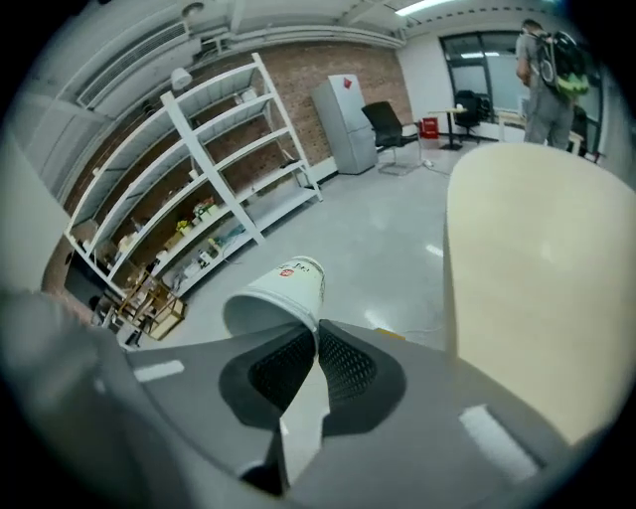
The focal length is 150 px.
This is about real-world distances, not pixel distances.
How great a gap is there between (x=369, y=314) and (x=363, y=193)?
1497 millimetres

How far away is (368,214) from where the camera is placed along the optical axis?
1442 millimetres

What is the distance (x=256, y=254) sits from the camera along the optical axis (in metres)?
1.706

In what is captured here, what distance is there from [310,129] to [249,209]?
5.431 ft

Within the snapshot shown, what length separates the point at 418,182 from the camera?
152.7cm

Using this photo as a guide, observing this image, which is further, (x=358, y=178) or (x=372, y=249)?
(x=358, y=178)

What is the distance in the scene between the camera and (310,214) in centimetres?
191.1

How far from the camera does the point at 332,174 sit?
267.0 centimetres

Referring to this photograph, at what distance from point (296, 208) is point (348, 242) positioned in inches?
49.94

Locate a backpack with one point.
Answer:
[547,71]

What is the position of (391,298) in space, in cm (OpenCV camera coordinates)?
(41.3, 28.8, 78.8)

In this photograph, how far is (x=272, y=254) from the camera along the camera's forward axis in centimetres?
159.0

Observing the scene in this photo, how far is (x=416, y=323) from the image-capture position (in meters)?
0.636

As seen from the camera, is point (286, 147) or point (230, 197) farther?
point (286, 147)

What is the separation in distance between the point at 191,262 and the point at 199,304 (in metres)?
0.624

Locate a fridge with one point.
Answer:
(348, 124)

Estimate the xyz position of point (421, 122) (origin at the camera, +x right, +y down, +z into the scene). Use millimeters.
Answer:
(2609, -3175, 2688)

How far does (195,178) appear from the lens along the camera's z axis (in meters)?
1.236

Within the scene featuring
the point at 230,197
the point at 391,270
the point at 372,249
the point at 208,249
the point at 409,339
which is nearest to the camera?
the point at 409,339
